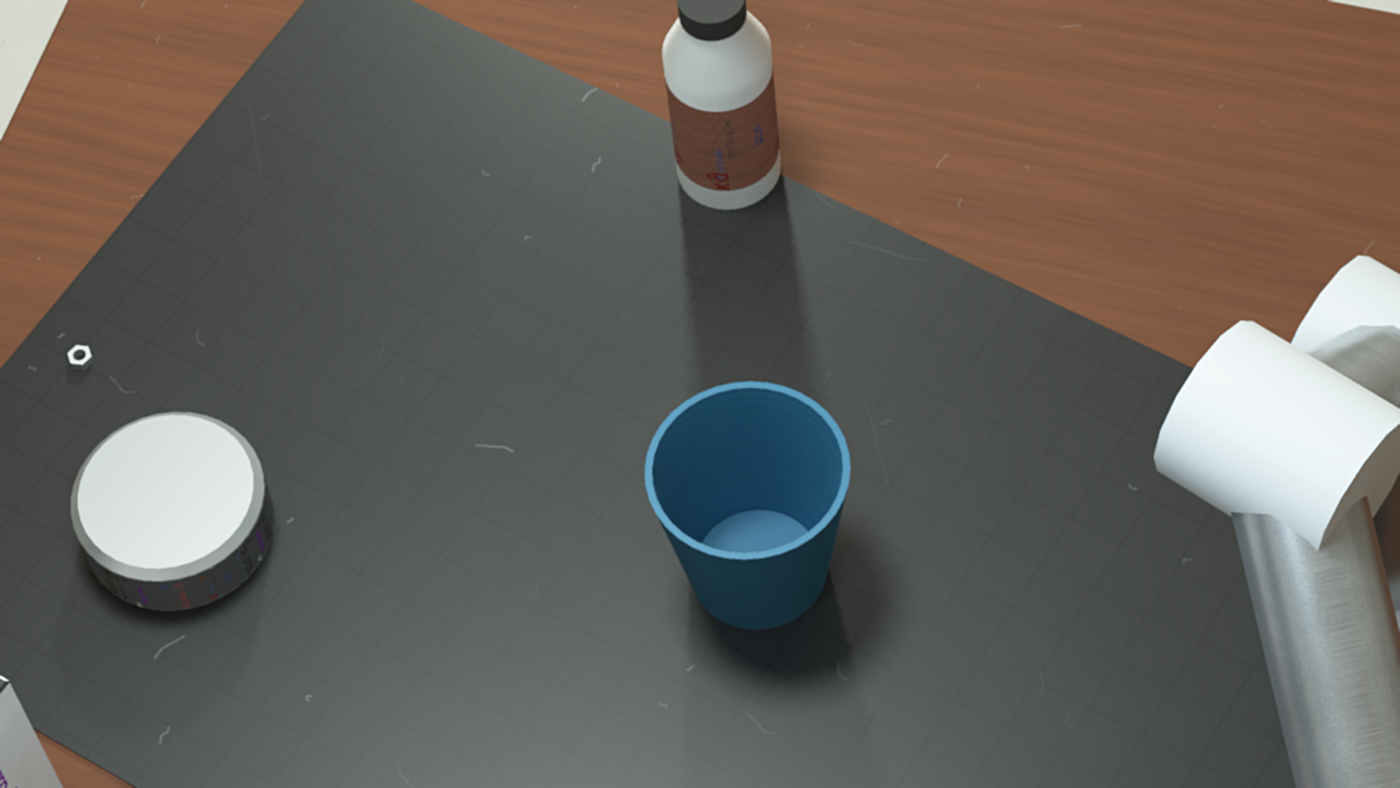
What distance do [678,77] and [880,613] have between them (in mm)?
254

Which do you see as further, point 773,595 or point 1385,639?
point 773,595

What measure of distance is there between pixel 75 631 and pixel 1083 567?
43.9 centimetres

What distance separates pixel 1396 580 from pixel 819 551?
0.24 metres

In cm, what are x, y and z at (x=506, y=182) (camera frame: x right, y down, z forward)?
(-9.0, -9.9, 167.3)

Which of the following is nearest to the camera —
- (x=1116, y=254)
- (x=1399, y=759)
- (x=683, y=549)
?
(x=1399, y=759)

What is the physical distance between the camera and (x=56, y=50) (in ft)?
5.69

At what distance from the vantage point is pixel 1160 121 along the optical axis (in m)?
1.67

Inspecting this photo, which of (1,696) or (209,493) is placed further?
(209,493)

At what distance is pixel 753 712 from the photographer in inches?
59.85

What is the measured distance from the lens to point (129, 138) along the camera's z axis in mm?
1704

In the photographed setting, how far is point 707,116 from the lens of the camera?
62.82 inches

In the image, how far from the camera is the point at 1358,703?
1250mm

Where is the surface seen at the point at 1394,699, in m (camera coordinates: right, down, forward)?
(0.243, 0.107, 1.254)

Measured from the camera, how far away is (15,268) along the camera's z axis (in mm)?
1669

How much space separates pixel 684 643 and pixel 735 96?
24.4 centimetres

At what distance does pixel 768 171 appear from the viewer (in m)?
1.65
